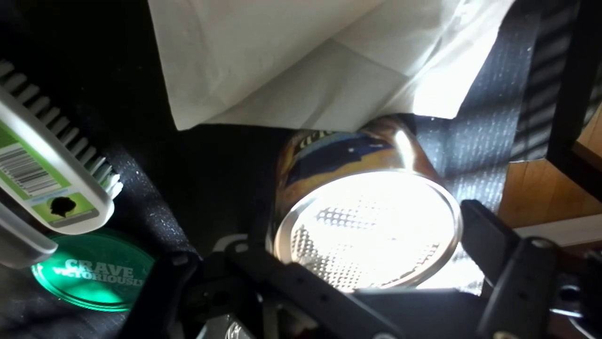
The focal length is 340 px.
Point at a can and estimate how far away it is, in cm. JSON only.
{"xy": [362, 194], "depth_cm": 14.3}
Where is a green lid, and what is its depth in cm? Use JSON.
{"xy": [95, 271], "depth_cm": 24.6}
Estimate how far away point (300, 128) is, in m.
0.172
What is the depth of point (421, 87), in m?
0.173
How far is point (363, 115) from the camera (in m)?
0.166
